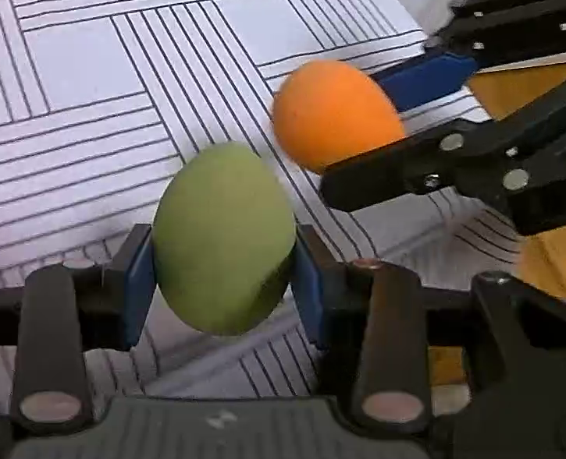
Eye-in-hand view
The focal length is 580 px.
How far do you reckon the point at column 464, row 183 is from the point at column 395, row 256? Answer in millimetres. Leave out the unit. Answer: 151
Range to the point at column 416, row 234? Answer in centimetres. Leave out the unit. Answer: 32.4
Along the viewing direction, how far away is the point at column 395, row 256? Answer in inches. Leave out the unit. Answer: 12.3
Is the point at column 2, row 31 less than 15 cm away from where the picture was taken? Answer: No.
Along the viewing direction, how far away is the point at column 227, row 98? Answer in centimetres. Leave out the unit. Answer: 32.1
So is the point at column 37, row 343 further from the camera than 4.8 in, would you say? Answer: No.
